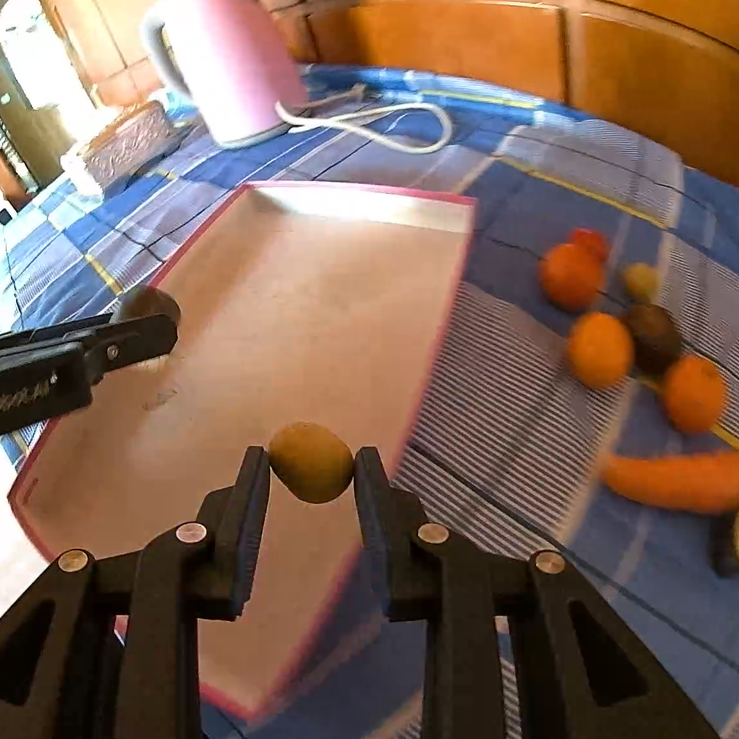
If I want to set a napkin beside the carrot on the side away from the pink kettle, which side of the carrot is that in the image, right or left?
right
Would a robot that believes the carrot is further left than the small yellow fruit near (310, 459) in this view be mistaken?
yes
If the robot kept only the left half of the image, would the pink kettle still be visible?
yes
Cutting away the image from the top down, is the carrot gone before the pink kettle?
no
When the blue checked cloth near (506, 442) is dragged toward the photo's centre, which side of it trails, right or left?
right
